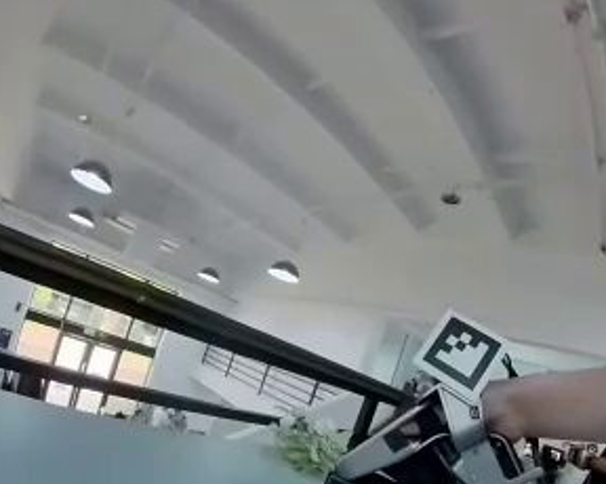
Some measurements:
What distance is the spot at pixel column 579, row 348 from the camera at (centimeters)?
357.2 cm.
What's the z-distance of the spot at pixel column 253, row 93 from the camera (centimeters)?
418.1 cm.
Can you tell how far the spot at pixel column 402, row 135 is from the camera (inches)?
159.6 in.
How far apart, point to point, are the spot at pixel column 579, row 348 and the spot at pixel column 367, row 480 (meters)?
5.210 m.
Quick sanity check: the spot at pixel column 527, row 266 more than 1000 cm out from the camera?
Nope.
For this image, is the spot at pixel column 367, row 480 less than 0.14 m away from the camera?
Nope.
